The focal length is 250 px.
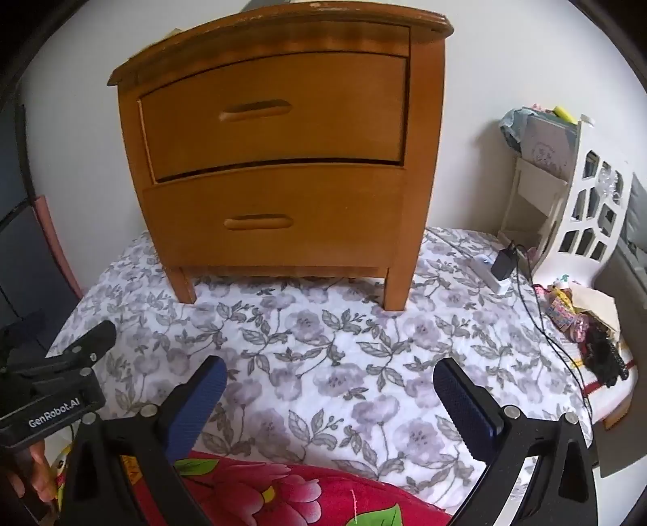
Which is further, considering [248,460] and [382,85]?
[248,460]

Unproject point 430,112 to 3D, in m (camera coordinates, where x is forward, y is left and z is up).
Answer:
(0.236, -0.128, 0.217)

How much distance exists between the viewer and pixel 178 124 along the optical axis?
0.255 m

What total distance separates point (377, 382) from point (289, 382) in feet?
0.445

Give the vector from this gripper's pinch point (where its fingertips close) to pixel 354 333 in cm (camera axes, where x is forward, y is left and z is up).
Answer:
(29.6, -4.5, -4.8)

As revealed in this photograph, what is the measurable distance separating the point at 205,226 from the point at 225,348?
0.688 feet

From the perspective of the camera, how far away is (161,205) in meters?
0.326

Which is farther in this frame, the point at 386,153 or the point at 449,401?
the point at 386,153

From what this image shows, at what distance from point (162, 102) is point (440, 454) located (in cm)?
64.0

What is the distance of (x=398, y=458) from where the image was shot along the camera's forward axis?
0.859ft

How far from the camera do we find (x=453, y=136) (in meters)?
0.544

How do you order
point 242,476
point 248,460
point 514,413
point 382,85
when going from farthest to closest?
point 248,460, point 382,85, point 242,476, point 514,413

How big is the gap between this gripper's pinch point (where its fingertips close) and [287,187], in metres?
0.250

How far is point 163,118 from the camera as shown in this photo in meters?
0.244

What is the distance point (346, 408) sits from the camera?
0.324 metres

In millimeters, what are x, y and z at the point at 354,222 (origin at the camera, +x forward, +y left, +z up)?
(340, -36, 88)

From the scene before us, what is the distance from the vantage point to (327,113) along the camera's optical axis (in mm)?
258

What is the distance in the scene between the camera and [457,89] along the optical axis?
451mm

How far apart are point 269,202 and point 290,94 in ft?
0.497

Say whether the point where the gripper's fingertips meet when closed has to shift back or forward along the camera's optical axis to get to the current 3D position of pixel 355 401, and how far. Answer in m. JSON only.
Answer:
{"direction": "forward", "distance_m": 0.203}

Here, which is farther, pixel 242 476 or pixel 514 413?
pixel 242 476

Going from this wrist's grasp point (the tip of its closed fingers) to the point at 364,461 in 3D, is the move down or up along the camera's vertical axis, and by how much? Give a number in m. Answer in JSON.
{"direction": "down", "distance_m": 0.194}

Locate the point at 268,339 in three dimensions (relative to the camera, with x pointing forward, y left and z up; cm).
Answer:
(41.5, 10.4, -9.4)

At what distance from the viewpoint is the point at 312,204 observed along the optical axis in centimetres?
32.4

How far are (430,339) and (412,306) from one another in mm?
84

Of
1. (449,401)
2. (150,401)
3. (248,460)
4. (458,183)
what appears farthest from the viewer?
(458,183)

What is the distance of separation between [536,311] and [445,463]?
431mm
